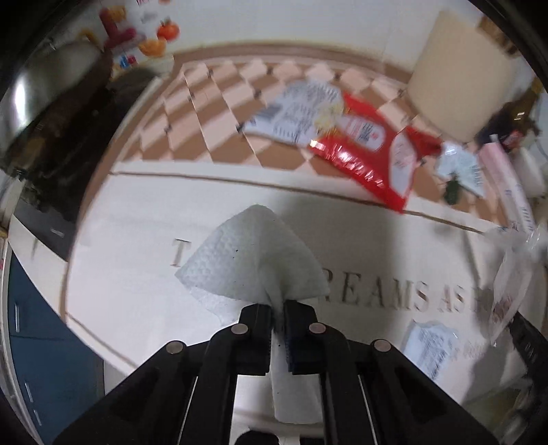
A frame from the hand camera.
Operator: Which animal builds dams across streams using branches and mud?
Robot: Beavers build dams out of branches and mud.
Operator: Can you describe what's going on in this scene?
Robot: A black gripper is holding a crumpled white piece of thin material above a pale surface with printed lettering. Several wrappers are scattered around, some of them lying on a diamond-patterned area toward the back. More household clutter surrounds the edges of the surface.
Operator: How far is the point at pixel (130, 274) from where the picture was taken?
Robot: 9.0 inches
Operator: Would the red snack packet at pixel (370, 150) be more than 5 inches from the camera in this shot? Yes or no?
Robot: yes
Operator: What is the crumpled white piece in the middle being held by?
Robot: The black gripper fingers.
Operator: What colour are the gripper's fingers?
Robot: The gripper's fingers are black.
